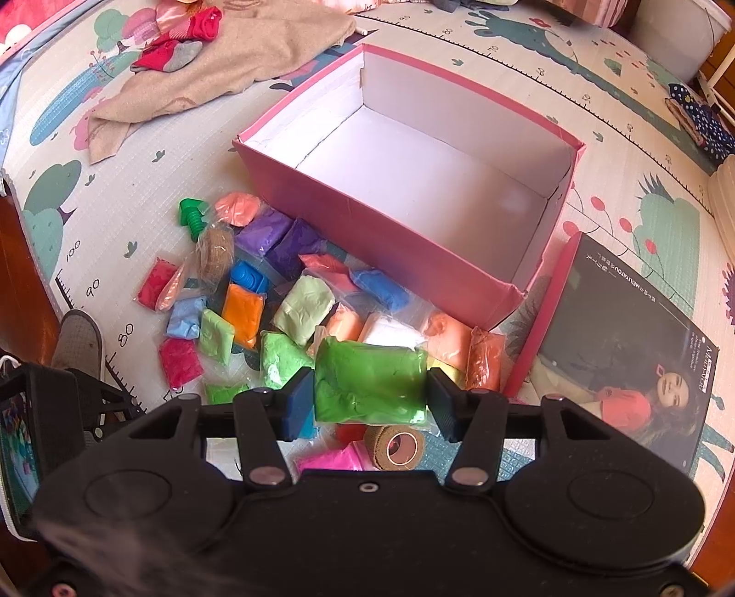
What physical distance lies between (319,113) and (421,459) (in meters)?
0.390

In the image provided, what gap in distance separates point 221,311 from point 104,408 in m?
0.160

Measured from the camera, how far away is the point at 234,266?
0.300 meters

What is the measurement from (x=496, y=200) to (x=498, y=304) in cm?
17.9

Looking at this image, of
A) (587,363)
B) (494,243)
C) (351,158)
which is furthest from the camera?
(351,158)

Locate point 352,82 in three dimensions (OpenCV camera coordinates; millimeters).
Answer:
(-20, -272, 374)

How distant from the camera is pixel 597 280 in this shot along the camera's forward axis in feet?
1.006

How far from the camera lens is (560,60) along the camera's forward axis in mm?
515

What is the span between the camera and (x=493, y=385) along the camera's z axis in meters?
0.291

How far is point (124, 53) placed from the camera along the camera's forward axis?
22.26 inches

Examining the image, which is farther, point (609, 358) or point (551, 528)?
point (609, 358)

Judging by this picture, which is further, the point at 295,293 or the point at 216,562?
the point at 295,293

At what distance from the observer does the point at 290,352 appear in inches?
11.63

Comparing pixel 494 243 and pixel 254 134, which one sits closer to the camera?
pixel 254 134

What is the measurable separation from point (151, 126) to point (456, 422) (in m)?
0.626

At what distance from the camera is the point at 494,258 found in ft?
1.145

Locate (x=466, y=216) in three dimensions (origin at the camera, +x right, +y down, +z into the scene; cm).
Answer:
(10.9, -9.0, 36.7)

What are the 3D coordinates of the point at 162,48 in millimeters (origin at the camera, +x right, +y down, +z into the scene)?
(-355, -428, 392)

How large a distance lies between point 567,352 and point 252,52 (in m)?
0.613

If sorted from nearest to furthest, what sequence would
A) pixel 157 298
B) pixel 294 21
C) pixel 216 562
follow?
pixel 216 562 → pixel 157 298 → pixel 294 21

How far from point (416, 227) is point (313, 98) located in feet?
0.615

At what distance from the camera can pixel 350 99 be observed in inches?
15.63

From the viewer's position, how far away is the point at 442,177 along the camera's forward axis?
1.266ft
